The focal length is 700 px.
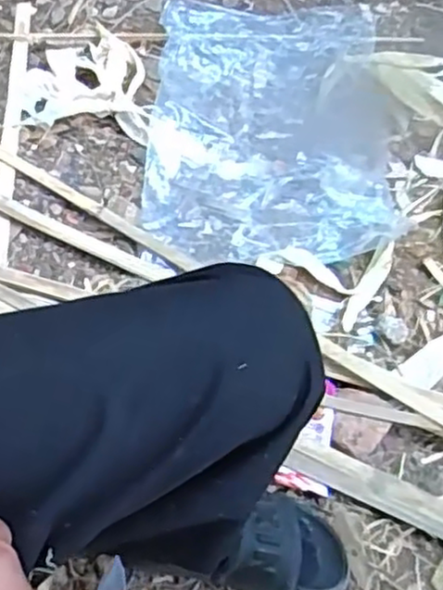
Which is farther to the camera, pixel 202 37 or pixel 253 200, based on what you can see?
pixel 202 37

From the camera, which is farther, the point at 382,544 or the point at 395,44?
the point at 395,44

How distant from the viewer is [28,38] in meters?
1.104

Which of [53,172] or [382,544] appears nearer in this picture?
[382,544]

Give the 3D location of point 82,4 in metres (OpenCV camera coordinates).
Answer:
(-0.244, -0.508, 1.184)

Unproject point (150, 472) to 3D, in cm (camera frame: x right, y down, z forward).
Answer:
(-3.7, 9.2, 36.4)

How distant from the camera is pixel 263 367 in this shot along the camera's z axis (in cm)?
37.3

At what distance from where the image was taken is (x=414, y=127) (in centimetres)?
110.8

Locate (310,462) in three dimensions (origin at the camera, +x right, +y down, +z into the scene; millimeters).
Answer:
(100, 194, 830)

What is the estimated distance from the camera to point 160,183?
3.324ft

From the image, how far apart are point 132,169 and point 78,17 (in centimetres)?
34.9

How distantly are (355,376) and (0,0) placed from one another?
872 millimetres

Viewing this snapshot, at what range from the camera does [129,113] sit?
1030 mm

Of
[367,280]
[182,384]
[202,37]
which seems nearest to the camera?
[182,384]

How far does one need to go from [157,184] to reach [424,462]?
1.687 feet

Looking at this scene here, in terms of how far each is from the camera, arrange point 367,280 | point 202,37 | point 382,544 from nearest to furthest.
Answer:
point 382,544 < point 367,280 < point 202,37

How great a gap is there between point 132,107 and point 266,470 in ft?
2.505

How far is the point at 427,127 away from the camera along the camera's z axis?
3.655 feet

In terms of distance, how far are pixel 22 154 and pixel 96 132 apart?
0.117m

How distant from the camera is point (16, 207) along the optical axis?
3.101ft

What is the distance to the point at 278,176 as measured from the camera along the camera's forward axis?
1.010 metres

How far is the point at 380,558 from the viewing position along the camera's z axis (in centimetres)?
80.4

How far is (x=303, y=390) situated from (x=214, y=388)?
0.055 meters
